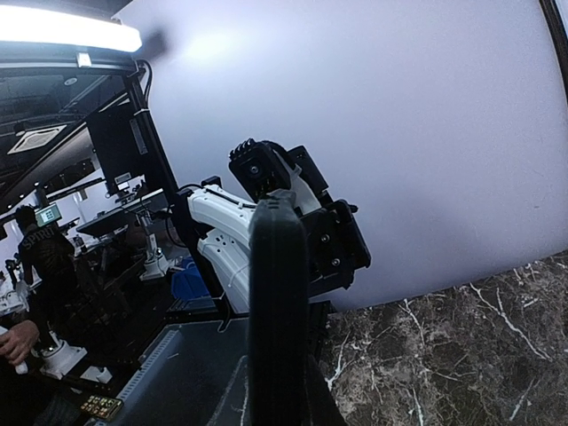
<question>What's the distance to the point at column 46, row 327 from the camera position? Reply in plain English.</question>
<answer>The distance from the camera to the point at column 46, row 327 comes out to 75.1 cm.</answer>
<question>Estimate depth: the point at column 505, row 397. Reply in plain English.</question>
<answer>The point at column 505, row 397 sits 30.5 cm from the camera.</answer>
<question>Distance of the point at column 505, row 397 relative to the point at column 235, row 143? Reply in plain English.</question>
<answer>Taking depth into account, the point at column 235, row 143 and the point at column 505, row 397 are 71.5 cm apart.</answer>
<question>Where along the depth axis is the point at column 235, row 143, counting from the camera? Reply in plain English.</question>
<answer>The distance from the camera to the point at column 235, row 143 is 67.4 cm.</answer>
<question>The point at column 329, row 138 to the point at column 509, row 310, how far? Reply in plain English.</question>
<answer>The distance separating the point at column 329, row 138 and the point at column 509, row 310 is roughly 52.0 cm.</answer>
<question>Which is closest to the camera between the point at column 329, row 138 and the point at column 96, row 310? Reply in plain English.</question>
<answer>Of the point at column 96, row 310 and the point at column 329, row 138, the one nearer the lens is the point at column 329, row 138.</answer>
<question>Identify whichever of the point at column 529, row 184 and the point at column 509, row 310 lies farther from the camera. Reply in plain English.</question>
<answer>Checking the point at column 529, row 184 against the point at column 509, row 310, the farther from the camera turns out to be the point at column 529, row 184.</answer>
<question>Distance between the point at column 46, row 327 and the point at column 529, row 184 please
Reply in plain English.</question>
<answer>The distance of the point at column 46, row 327 from the point at column 529, row 184 is about 142.5 cm.</answer>
